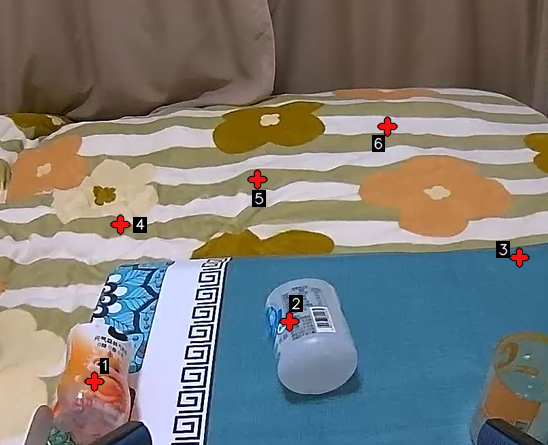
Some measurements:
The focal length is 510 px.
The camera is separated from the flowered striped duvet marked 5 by 104.2 centimeters.
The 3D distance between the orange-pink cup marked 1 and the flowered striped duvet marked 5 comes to 74.2 centimeters.
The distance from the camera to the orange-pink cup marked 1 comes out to 33.4 centimeters.
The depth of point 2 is 36.6 centimeters.
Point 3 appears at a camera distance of 49.1 centimeters.
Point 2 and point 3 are 28.0 centimeters apart.
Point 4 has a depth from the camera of 96.9 centimeters.
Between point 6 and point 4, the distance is 64.2 centimeters.
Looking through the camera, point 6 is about 117.0 centimeters away.
